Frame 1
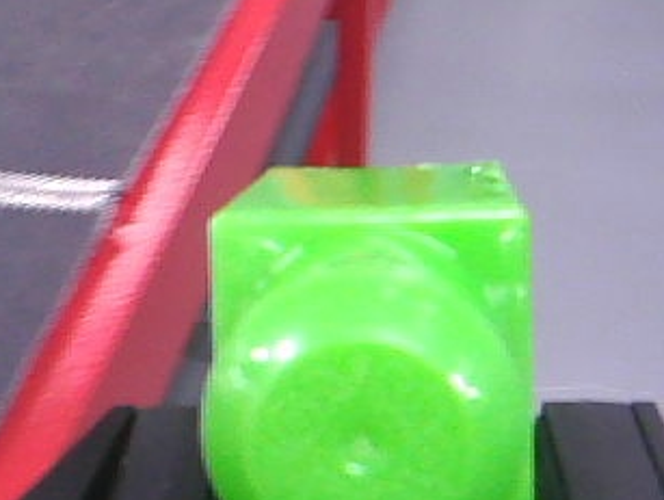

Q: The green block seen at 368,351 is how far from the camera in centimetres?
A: Approx. 9.1 centimetres.
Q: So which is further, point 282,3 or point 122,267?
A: Point 282,3.
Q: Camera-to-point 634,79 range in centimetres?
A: Approx. 214.3 centimetres.
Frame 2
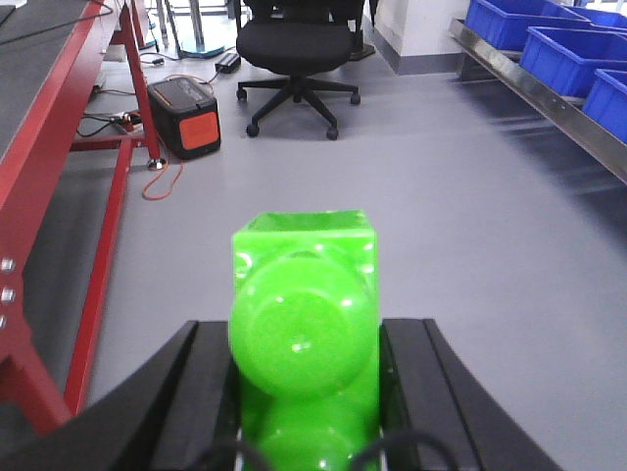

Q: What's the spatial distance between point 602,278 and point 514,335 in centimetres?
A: Approx. 43.4 centimetres.
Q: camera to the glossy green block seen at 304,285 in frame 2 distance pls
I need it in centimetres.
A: Approx. 9.0 centimetres.
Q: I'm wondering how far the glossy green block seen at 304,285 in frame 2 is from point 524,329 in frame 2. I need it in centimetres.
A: Approx. 155.1 centimetres.
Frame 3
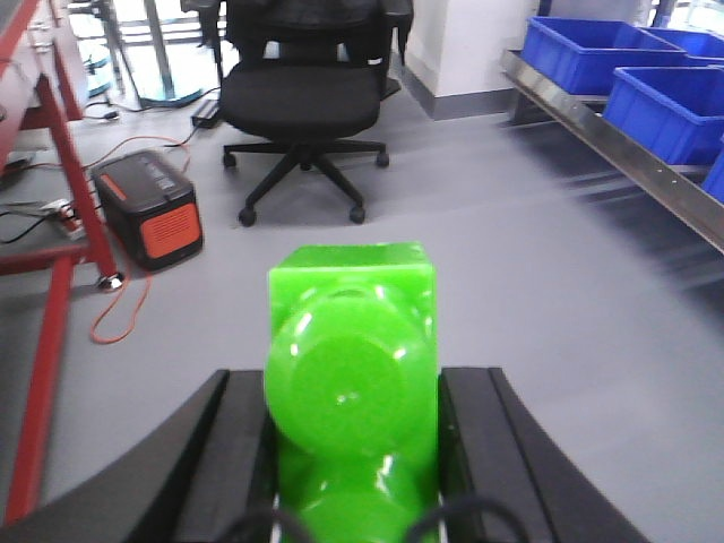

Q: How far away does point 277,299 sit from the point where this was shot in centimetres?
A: Approx. 10.6 centimetres.
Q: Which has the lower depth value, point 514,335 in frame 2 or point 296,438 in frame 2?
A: Point 296,438 in frame 2.
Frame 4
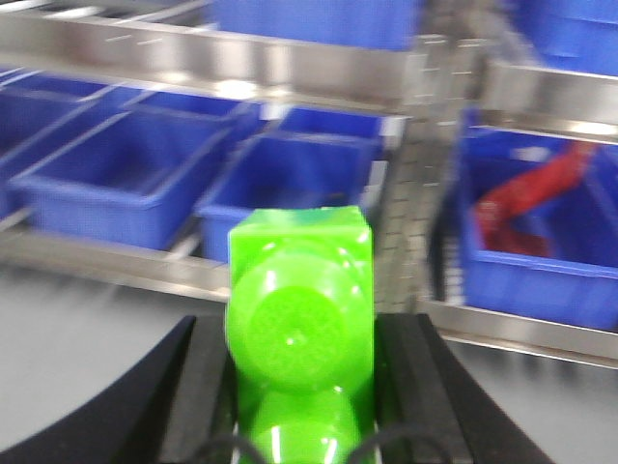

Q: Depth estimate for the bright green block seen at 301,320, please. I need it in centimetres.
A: Approx. 9.9 centimetres.
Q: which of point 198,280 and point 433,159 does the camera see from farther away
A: Point 198,280.
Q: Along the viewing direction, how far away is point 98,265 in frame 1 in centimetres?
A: Approx. 55.2 centimetres.
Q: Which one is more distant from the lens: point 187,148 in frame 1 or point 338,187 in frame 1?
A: Point 187,148 in frame 1.
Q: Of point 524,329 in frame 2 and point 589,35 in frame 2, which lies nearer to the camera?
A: Point 524,329 in frame 2.
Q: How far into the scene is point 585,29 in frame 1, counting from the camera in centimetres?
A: Approx. 227.3 centimetres.
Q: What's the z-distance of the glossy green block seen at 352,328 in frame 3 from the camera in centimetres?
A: Approx. 9.3 centimetres.
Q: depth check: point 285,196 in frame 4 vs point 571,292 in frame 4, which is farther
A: Point 285,196 in frame 4.
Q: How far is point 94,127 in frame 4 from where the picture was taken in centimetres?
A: Approx. 165.0 centimetres.
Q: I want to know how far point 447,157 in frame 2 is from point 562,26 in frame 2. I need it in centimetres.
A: Approx. 77.1 centimetres.
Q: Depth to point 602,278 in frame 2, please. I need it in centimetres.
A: Approx. 161.3 centimetres.
